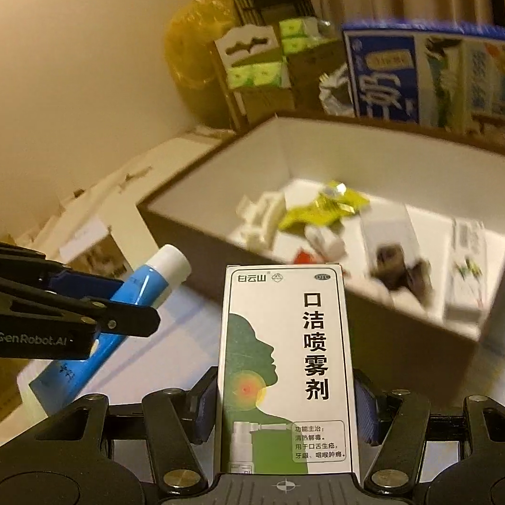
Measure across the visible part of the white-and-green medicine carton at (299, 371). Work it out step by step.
Physical span ≈ 5.0 cm
Edges: (218, 371), (352, 371)
Apparent span = 352 - 218 = 134 px
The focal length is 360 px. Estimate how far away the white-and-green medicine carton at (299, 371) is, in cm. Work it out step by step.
Distance from the camera = focal length · physical span / apparent span = 360 · 5.0 / 134 = 13.4 cm
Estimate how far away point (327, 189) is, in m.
0.470
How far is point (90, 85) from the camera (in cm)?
120.6
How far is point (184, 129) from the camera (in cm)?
165.2
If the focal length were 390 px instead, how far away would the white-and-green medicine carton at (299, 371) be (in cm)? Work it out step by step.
Distance from the camera = focal length · physical span / apparent span = 390 · 5.0 / 134 = 14.6 cm
